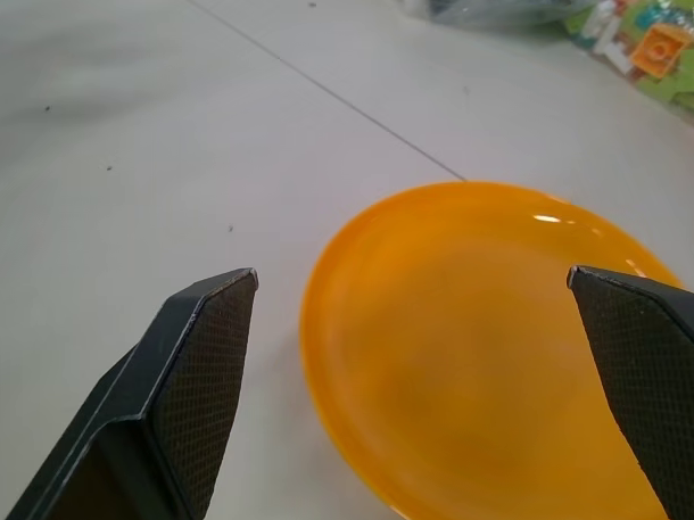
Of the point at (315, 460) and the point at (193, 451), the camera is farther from the point at (315, 460).
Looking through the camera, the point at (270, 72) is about forty centimetres away.
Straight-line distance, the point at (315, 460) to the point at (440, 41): forty-three centimetres.
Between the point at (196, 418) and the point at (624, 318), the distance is eight centimetres.
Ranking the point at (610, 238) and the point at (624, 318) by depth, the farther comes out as the point at (610, 238).
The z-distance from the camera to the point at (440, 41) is forty-six centimetres.
